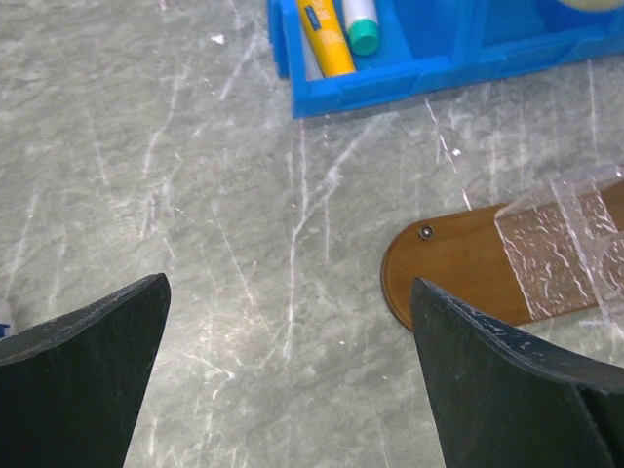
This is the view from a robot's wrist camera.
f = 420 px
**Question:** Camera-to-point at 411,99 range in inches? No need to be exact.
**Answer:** Around 16 inches.

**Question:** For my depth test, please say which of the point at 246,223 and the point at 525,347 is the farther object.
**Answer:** I think the point at 246,223.

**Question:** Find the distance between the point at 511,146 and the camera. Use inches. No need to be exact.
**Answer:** Around 16 inches.

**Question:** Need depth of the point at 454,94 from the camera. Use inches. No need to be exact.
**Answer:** Roughly 17 inches from the viewpoint.

